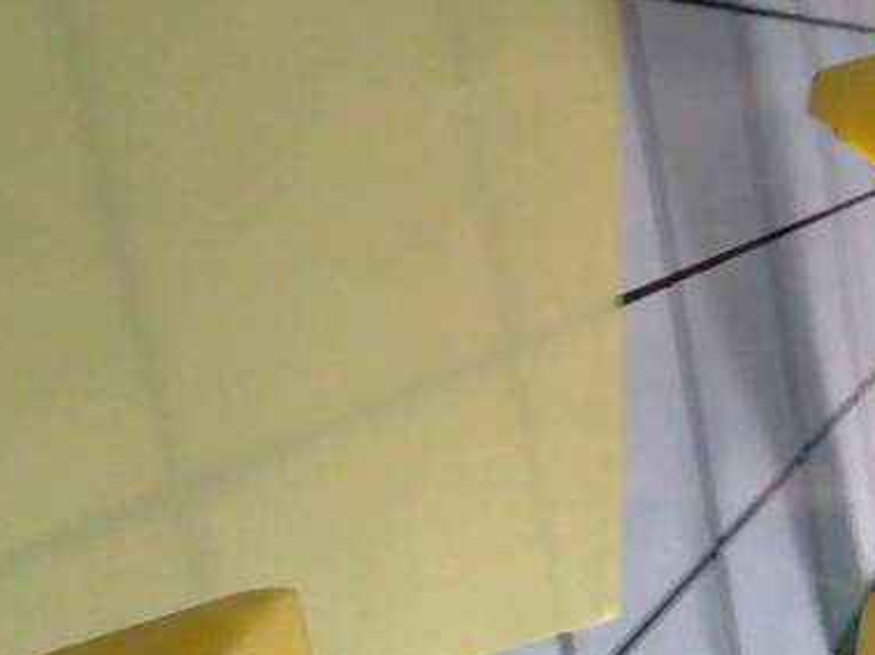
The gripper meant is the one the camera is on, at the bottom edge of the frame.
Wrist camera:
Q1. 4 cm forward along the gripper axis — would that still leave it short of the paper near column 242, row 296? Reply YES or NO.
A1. YES

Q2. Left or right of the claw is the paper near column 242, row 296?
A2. The answer is left.

